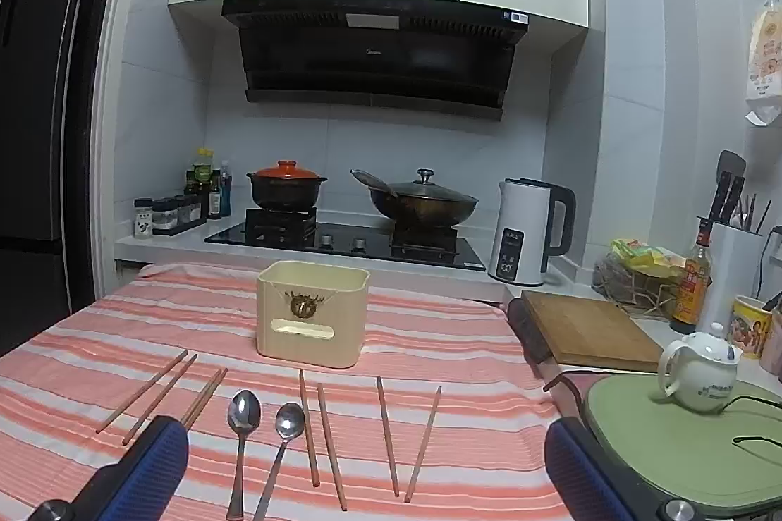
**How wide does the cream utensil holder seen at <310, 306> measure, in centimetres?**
About 16.4 centimetres

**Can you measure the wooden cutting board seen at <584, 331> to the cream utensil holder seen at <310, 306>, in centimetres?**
About 44.6 centimetres

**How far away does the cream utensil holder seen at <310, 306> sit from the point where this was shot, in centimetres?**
About 62.0 centimetres

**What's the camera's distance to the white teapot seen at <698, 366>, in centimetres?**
About 40.3 centimetres

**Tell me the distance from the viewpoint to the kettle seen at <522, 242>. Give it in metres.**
About 0.935 metres

